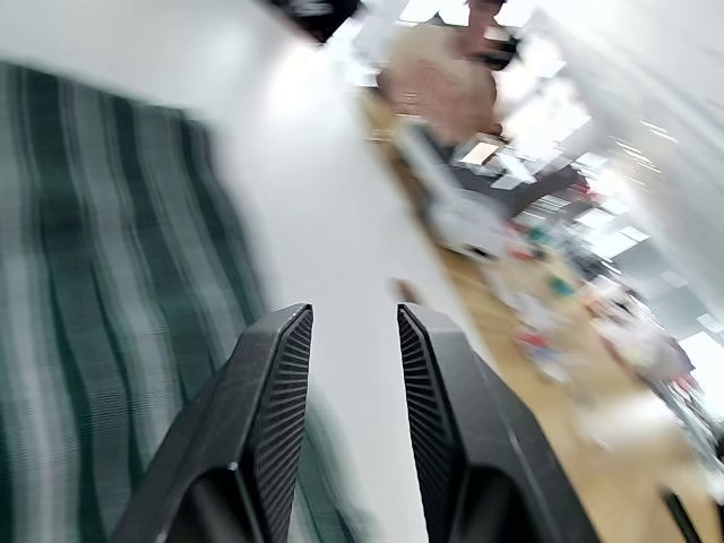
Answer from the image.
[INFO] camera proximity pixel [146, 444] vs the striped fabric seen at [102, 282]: Pixel [146, 444]
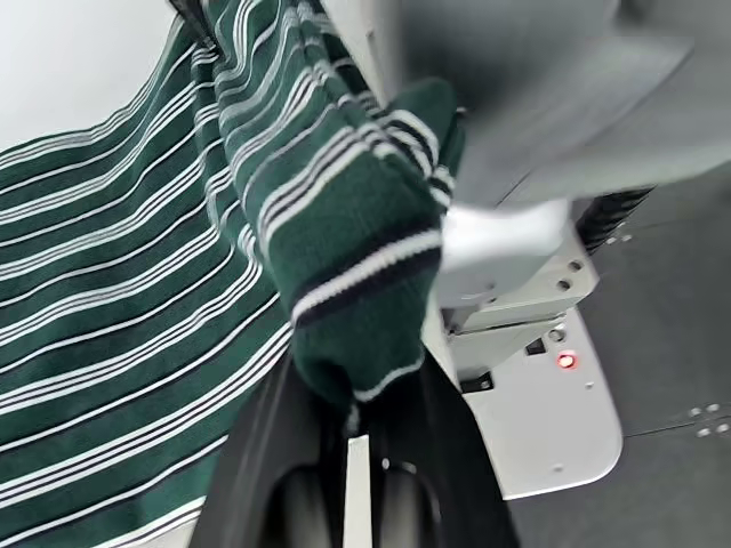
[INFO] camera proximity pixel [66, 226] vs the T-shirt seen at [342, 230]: The T-shirt seen at [342, 230]
